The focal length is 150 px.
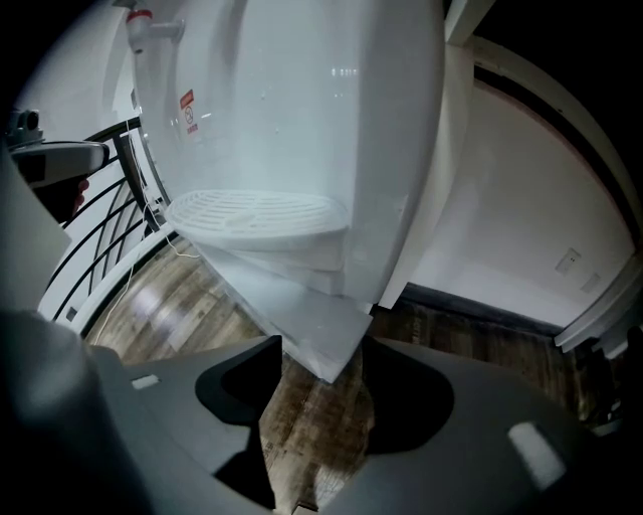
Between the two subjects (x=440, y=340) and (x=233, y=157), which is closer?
(x=233, y=157)

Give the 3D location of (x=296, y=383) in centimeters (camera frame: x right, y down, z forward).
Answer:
(-7.1, 35.1, 36.1)

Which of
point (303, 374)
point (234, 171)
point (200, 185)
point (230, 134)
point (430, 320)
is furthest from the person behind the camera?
point (430, 320)

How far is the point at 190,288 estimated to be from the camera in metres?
0.600

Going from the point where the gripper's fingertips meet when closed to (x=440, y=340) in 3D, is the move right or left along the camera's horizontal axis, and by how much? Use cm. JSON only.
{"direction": "right", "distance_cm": 43.5}

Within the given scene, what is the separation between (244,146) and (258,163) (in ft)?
0.063

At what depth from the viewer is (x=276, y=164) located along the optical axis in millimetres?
95

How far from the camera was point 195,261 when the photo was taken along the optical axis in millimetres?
732

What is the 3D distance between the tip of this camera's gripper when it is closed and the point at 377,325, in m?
0.465

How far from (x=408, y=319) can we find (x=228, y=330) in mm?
662

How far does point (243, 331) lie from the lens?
0.474 metres

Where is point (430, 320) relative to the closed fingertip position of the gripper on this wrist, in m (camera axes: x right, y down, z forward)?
(0.425, 0.175, 0.382)

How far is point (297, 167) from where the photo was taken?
0.301 feet

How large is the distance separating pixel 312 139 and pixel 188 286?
34.26 inches

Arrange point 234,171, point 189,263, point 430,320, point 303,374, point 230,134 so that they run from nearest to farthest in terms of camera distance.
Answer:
point 230,134 < point 234,171 < point 303,374 < point 430,320 < point 189,263

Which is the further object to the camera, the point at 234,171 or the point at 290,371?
the point at 290,371

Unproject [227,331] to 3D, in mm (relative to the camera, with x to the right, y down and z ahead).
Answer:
(-343, 256, 472)

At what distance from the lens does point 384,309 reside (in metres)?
0.535

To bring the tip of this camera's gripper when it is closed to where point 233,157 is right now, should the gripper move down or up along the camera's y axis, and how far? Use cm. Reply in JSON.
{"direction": "up", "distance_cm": 14.1}

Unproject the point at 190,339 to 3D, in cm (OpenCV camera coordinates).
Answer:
(-50.3, 30.1, 43.3)

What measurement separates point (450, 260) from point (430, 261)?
6.0 centimetres

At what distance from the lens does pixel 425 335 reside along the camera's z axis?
1.468 feet

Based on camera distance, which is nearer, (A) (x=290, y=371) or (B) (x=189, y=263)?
(A) (x=290, y=371)

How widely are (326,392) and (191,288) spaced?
0.736 meters

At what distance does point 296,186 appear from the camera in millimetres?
101

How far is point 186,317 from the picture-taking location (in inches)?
19.49

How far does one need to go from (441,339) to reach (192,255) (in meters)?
1.308
